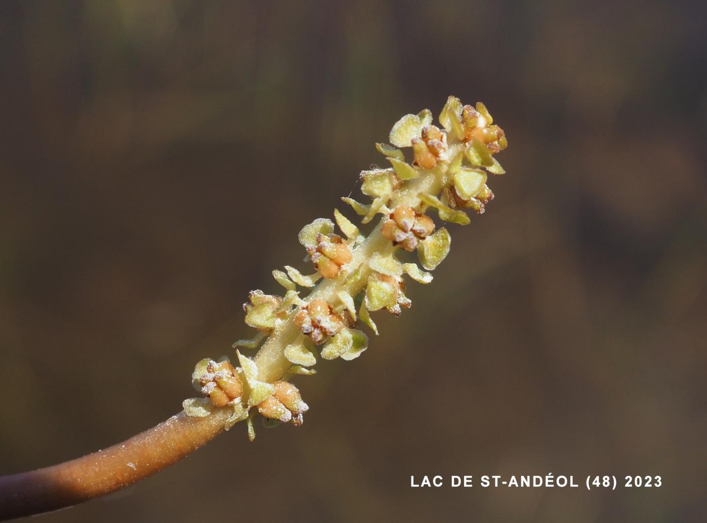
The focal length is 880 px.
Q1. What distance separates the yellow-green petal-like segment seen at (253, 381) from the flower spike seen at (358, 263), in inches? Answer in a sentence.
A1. Going straight from the yellow-green petal-like segment seen at (253, 381) to the flower spike seen at (358, 263) covers 0.4 inches.

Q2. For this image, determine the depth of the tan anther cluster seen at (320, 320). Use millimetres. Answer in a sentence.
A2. Relative to the camera, the tan anther cluster seen at (320, 320) sits at a depth of 49 millimetres.

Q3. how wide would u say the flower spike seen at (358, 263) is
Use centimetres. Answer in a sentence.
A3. A grasp on the flower spike seen at (358, 263) requires a jaw opening of about 0.7 centimetres.

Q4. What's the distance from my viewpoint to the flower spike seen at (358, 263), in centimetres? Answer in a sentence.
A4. Looking through the camera, the flower spike seen at (358, 263) is about 5.0 centimetres away.

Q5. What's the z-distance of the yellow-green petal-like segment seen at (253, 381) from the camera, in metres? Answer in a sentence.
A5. The yellow-green petal-like segment seen at (253, 381) sits 0.051 metres from the camera.

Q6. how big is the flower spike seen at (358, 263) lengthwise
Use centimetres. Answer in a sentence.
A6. The object referred to as the flower spike seen at (358, 263) is roughly 2.3 centimetres long.

